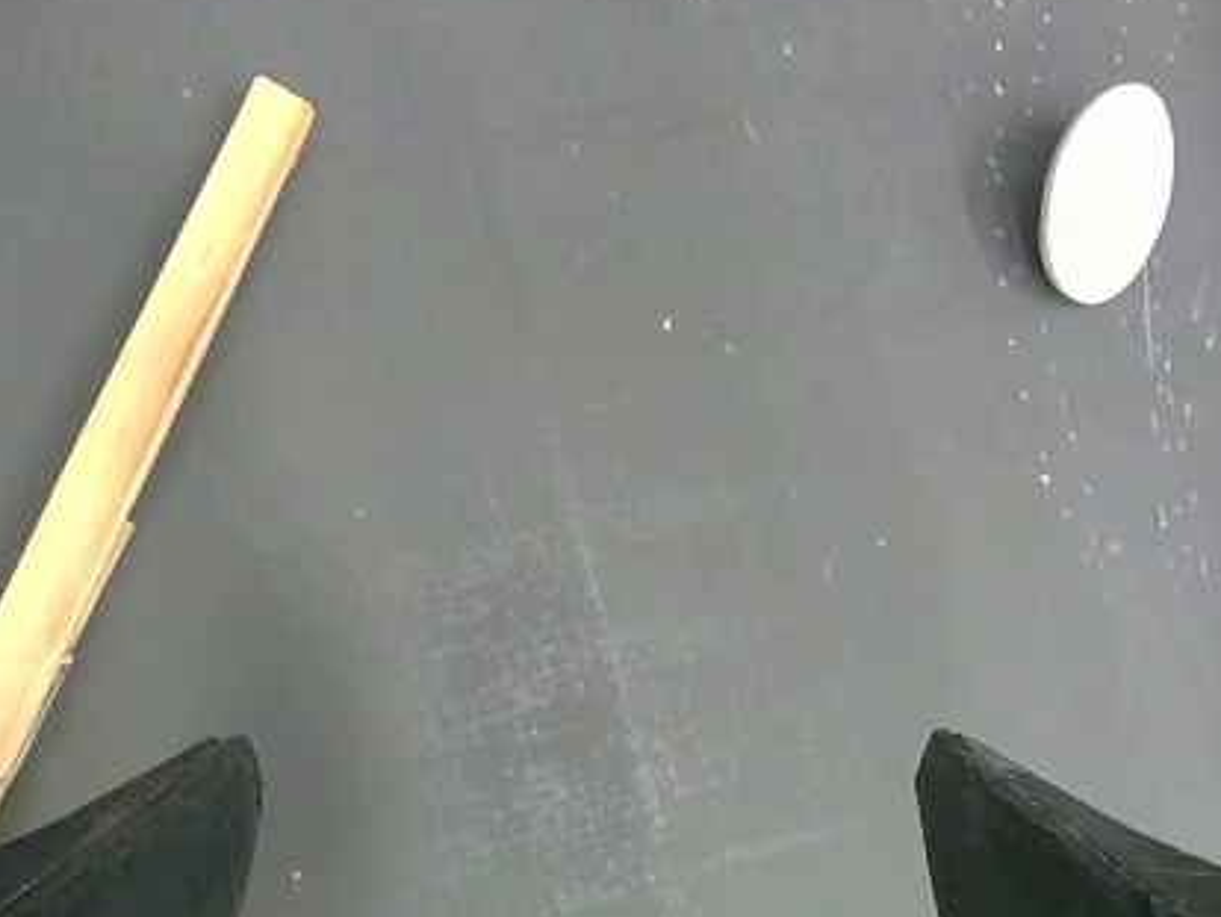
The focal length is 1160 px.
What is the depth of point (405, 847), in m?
0.230
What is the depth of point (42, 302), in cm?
21.0
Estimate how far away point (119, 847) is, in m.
0.107
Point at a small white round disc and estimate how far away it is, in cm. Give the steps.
Pixel: (1113, 160)
Endpoints: (1086, 300), (1129, 84)
Size in the image = √((1129 - 1086)² + (300 - 84)²) = 220 px
Physical size ≈ 5.2 cm
Depth = focal length × physical size / size in the image = 1160 × 5.2 / 220 = 27.4 cm
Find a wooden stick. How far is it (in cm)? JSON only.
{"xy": [78, 541], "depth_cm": 19.6}
